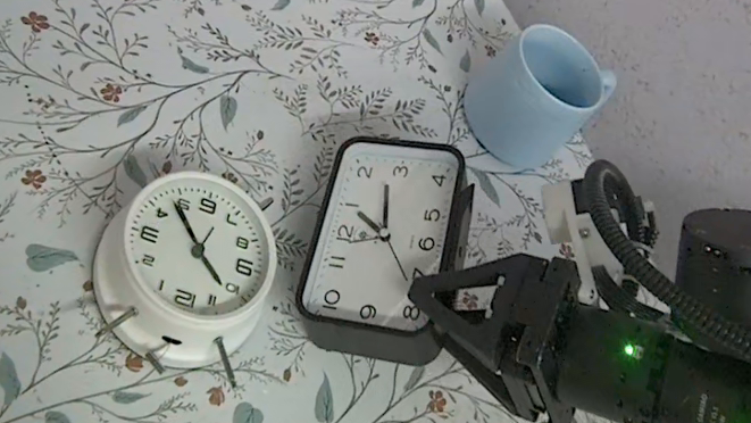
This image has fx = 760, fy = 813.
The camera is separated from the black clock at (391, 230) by 55 centimetres.
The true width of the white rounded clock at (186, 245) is 11 centimetres.
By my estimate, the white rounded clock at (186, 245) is 47 centimetres from the camera.
